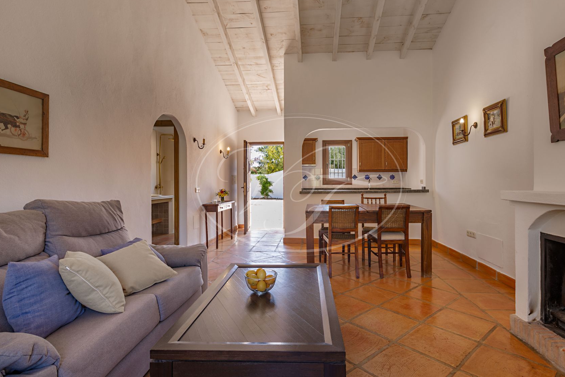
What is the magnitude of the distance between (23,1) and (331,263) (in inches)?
152

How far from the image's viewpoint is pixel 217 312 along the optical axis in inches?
64.9

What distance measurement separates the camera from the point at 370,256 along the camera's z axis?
420cm

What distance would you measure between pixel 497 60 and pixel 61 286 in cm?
443

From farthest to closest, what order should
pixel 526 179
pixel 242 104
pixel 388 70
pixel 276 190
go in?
pixel 276 190 > pixel 242 104 > pixel 388 70 > pixel 526 179

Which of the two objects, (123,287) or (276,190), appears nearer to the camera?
(123,287)

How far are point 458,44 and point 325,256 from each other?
3.66 meters

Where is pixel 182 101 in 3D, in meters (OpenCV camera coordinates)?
(-1.50, -1.31, 4.51)

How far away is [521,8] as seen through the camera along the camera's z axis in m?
2.86

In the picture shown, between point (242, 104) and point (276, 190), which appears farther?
point (276, 190)

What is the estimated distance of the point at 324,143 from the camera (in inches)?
261

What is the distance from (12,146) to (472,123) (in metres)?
4.65

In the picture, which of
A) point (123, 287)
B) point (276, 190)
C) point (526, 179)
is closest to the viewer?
point (123, 287)

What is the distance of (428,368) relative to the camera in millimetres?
1804

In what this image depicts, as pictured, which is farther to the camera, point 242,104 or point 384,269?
point 242,104

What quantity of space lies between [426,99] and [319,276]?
442 cm

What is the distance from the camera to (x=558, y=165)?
188 cm

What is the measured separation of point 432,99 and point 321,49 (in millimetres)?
2214

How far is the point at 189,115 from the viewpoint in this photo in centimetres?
481

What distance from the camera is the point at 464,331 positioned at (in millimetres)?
2221

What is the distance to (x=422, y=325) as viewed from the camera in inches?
92.0

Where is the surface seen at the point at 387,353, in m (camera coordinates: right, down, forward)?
(0.71, 1.11, 1.97)

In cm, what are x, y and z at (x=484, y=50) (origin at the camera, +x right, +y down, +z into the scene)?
(250, -171, 350)
